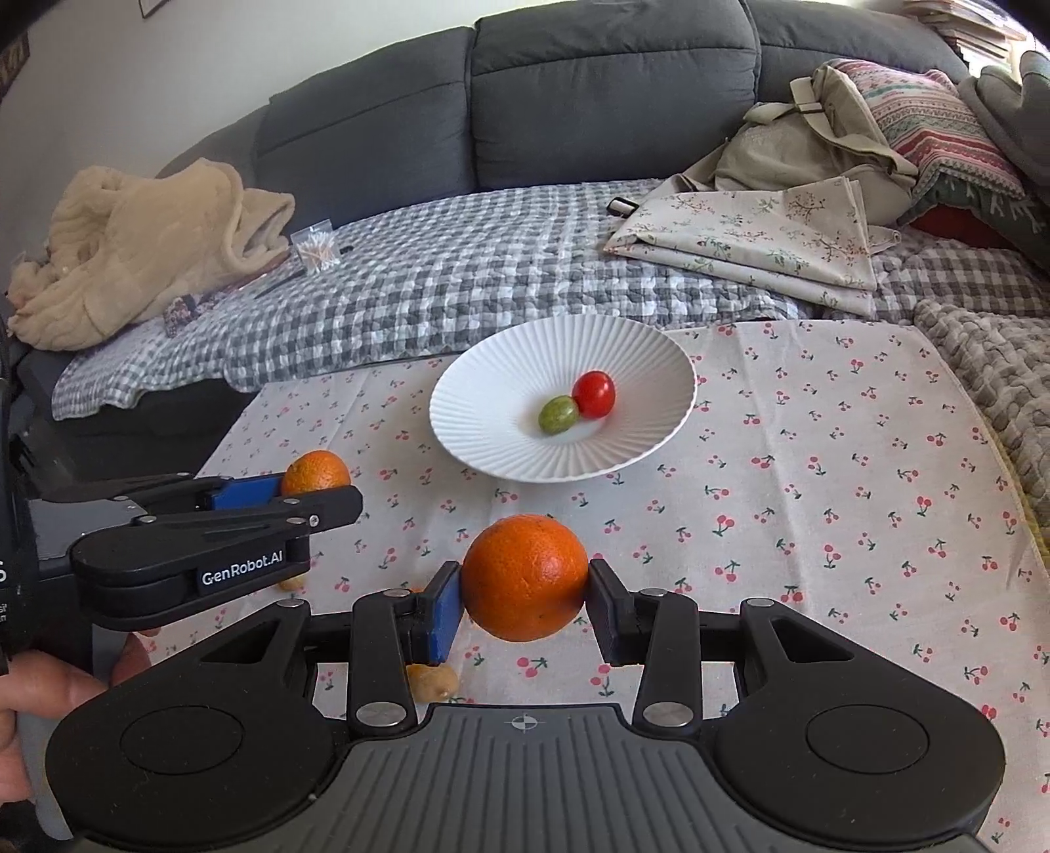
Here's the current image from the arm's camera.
Starting from the middle of the photo, should the arm slide left or right to avoid the cherry-print cloth at pixel column 833, row 475?
left
If the camera panned left, would the cherry-print cloth at pixel column 833, row 475's distance from the centre of the view grow?
yes
